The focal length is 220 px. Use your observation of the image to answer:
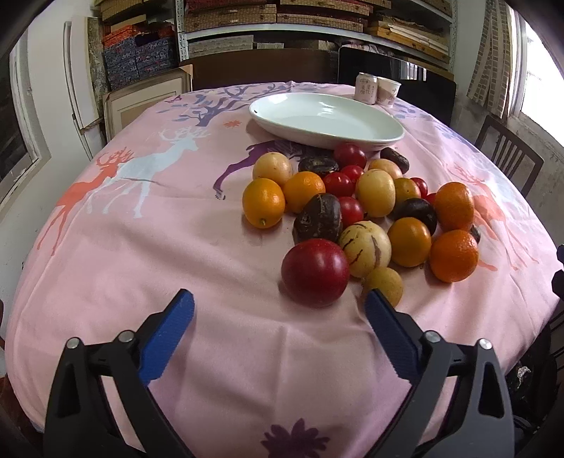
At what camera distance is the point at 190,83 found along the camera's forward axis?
966mm

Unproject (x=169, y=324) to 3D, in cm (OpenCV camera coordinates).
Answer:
(-4.8, 4.1, 8.1)

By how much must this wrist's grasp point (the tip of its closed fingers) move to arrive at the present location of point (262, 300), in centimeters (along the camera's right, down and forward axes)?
(-1.0, 0.9, 0.3)

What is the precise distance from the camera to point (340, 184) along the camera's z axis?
0.185m

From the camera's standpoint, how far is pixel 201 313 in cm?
12.3

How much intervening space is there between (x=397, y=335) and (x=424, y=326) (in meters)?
0.060

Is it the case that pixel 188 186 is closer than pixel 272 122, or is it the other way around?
pixel 188 186

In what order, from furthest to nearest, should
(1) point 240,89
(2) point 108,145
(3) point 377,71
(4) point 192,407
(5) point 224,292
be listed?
1. (3) point 377,71
2. (1) point 240,89
3. (2) point 108,145
4. (5) point 224,292
5. (4) point 192,407

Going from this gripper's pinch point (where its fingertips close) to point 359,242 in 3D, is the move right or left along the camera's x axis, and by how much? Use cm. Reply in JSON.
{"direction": "right", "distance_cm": 5.3}

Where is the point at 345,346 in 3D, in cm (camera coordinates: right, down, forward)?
(3.4, 5.8, 9.5)

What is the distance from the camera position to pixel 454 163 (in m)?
0.289

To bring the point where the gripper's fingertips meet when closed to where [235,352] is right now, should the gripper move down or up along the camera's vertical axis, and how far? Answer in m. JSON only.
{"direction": "down", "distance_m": 0.030}

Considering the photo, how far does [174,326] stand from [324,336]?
0.076m

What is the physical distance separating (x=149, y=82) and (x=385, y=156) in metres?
1.410

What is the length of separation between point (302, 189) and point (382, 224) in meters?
0.080

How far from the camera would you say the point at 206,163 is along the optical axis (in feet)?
0.830

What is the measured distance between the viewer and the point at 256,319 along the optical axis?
0.390 ft

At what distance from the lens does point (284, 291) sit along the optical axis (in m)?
0.138

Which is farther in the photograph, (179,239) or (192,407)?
(179,239)

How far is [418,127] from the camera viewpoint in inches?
15.24

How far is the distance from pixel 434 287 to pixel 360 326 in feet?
0.239

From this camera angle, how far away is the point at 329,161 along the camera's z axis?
0.710 feet

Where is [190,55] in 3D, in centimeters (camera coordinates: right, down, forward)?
(-53.7, -107.5, 91.1)

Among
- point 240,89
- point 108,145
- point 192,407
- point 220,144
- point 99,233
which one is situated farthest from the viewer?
point 240,89

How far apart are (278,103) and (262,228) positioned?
0.313 m

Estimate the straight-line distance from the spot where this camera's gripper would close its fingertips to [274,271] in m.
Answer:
0.020

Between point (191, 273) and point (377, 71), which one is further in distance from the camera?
point (377, 71)
